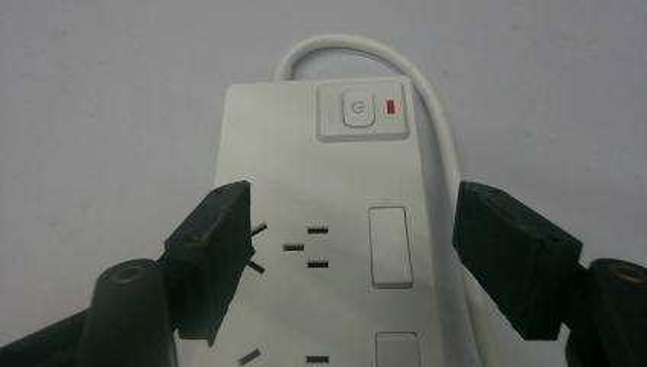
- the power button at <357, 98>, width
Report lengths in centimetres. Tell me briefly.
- About 1.2 cm.
